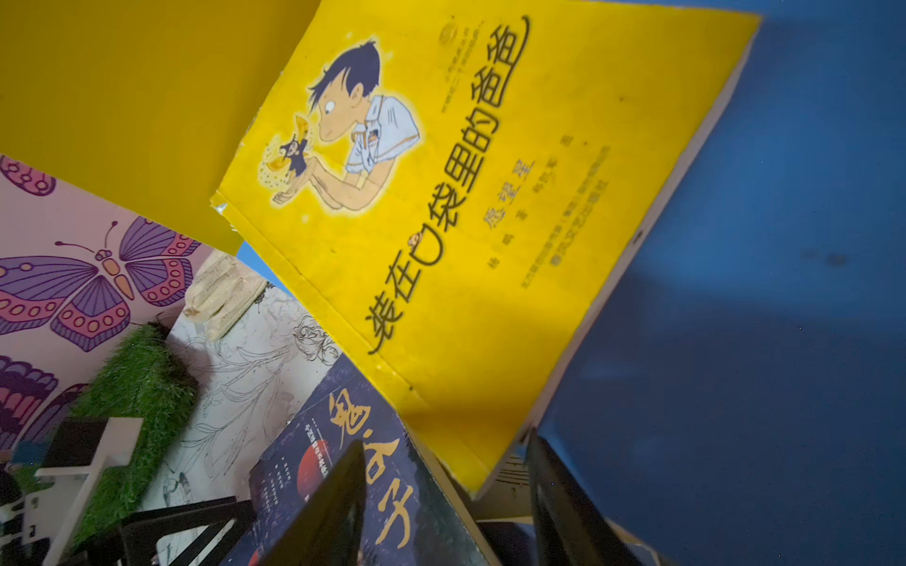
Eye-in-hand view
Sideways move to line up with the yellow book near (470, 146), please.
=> 0.4 inches to the right
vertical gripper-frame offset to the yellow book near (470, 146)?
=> 3.0 inches up
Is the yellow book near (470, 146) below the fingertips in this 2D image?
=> no
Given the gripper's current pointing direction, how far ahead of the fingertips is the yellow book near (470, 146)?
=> 2.2 inches
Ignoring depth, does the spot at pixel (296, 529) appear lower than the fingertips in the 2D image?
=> yes
